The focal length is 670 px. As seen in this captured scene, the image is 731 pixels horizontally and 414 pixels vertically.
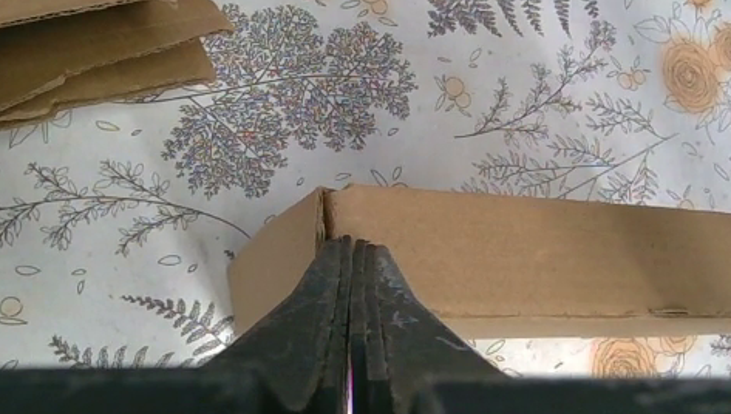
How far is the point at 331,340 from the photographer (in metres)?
0.09

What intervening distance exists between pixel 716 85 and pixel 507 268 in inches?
11.34

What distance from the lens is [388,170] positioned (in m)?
0.30

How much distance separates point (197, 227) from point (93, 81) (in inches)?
2.83

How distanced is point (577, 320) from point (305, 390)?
0.12m

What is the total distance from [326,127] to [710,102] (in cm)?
23.2

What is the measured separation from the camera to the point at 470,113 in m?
0.32

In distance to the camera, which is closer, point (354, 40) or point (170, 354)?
point (170, 354)

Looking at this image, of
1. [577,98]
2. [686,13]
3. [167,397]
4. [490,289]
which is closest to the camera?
[167,397]

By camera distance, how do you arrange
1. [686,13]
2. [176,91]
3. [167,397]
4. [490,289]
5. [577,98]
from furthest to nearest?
[686,13]
[577,98]
[176,91]
[490,289]
[167,397]

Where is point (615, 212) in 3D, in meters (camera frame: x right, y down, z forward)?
(0.068, 0.001, 0.180)

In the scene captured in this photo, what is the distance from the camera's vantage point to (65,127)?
26.0cm

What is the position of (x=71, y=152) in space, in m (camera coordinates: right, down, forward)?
(-0.115, -0.022, 0.259)

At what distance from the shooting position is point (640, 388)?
0.03 meters

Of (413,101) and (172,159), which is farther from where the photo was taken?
(413,101)

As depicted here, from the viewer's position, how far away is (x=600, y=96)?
0.35 meters

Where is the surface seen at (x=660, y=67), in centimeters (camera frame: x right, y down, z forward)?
(16.6, -7.9, 36.8)

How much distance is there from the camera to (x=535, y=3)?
13.54 inches

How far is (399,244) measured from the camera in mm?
155

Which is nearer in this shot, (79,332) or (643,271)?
(643,271)

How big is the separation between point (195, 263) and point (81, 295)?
0.04 metres

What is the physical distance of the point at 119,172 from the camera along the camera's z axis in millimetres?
264
